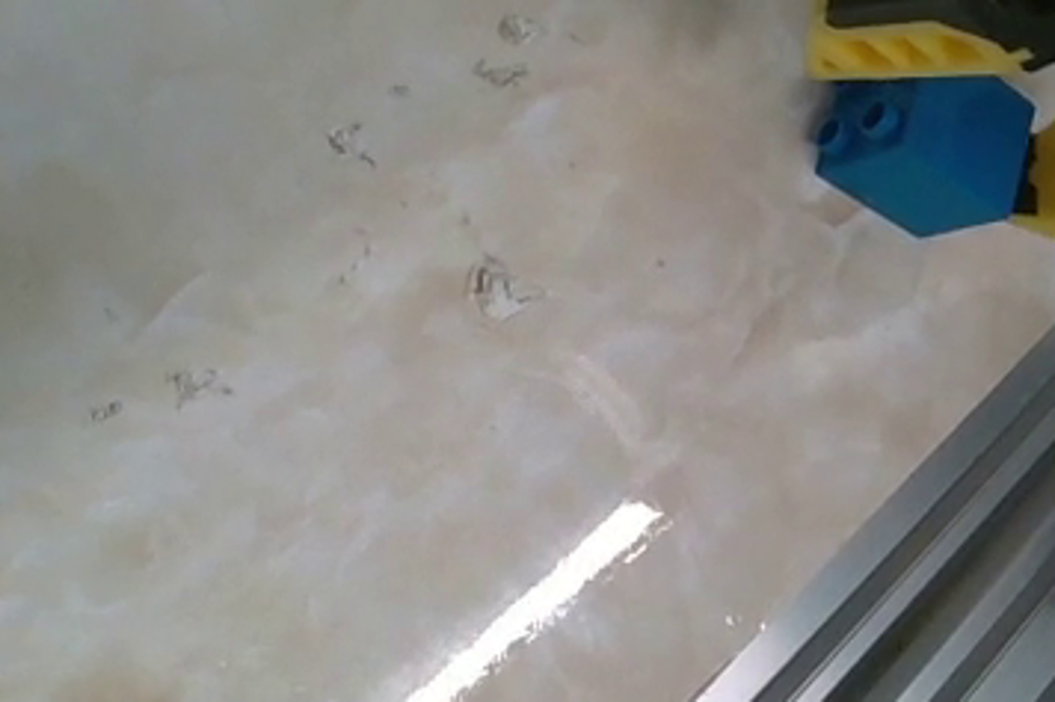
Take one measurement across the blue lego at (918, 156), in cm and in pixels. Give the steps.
Physical size ≈ 5.1 cm
Opposite edges: (819, 156), (1026, 156)
Size in the image = 1026 - 819 = 207 px
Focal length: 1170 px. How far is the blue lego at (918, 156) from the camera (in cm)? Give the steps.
Distance from the camera = focal length * physical size / size in the image = 1170 * 5.1 / 207 = 28.8 cm
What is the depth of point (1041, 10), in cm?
19.5
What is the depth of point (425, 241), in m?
0.236
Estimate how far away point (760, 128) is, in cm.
28.3
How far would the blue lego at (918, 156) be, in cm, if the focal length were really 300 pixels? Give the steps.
Distance from the camera = focal length * physical size / size in the image = 300 * 5.1 / 207 = 7.4 cm
